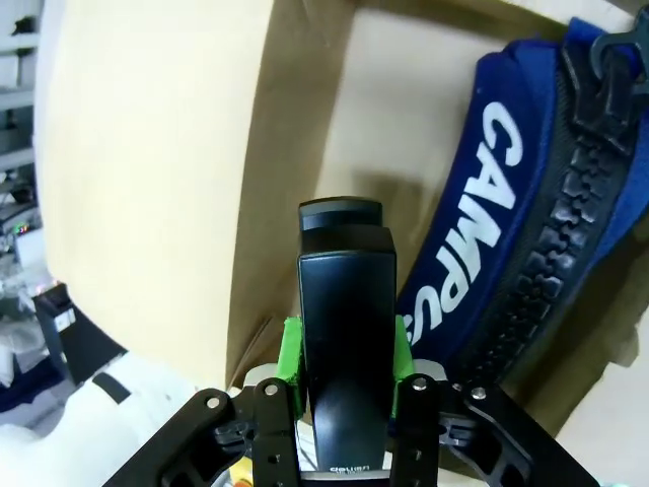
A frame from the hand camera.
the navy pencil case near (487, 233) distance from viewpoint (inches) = 5.7
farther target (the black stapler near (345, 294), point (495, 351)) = point (495, 351)
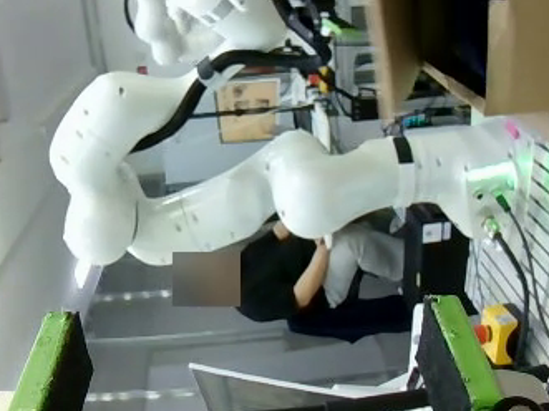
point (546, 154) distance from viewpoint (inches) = 32.4
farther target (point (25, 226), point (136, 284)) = point (136, 284)
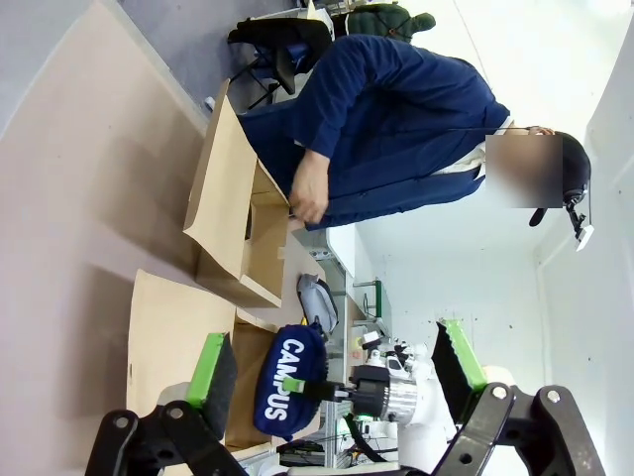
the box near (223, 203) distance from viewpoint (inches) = 19.5
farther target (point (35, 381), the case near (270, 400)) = case near (270, 400)
